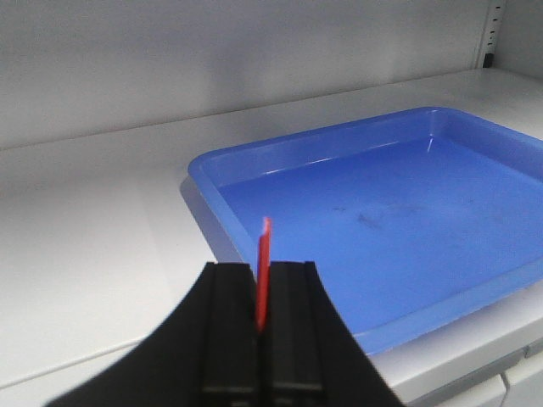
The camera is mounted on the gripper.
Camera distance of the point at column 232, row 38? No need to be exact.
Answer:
That's 56 centimeters.
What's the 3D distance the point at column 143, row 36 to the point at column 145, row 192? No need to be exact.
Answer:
About 22 centimeters, straight-line.
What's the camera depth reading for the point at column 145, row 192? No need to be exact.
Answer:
I'd say 41 centimeters.
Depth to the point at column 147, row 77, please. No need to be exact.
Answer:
Somewhere near 54 centimeters.
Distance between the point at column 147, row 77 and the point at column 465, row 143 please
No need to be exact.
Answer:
Approximately 39 centimeters.
